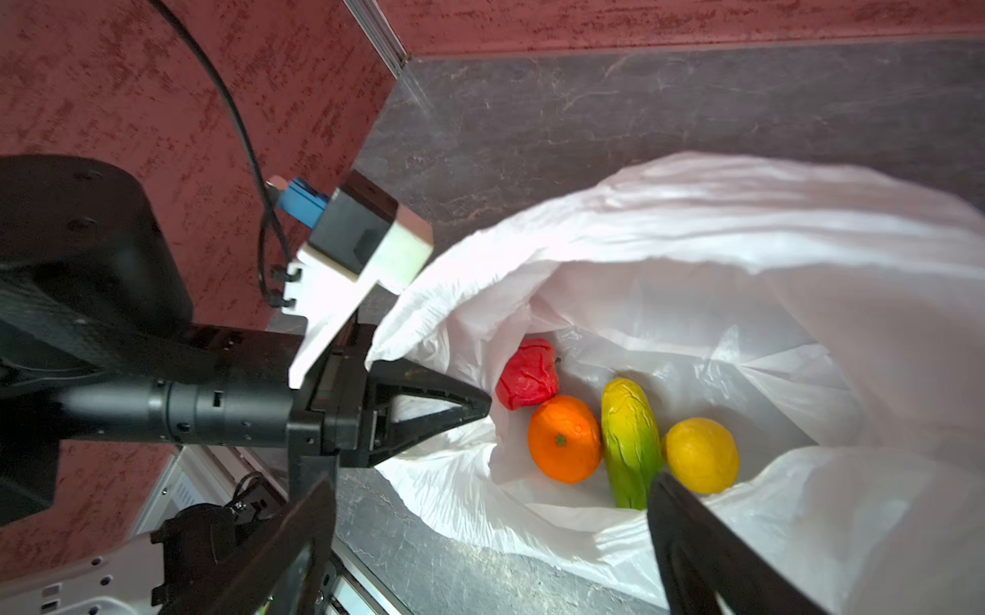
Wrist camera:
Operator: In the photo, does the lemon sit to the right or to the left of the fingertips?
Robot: right
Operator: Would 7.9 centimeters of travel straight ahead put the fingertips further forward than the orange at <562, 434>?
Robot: no
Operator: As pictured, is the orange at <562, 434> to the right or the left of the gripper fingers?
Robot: right
